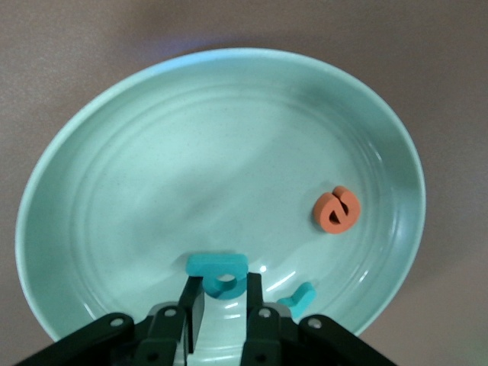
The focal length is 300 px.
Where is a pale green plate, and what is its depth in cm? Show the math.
Location: (210, 152)
Opposite edges: (24, 196), (424, 188)
Apparent size = sqrt((424 - 24)**2 + (196 - 188)**2) = 400 px
Real size ~ 17.8 cm
Depth = focal length * real size / apparent size = 300 * 17.8 / 400 = 13.3 cm
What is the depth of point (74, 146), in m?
0.115
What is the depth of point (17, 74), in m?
0.118
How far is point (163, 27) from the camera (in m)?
0.121
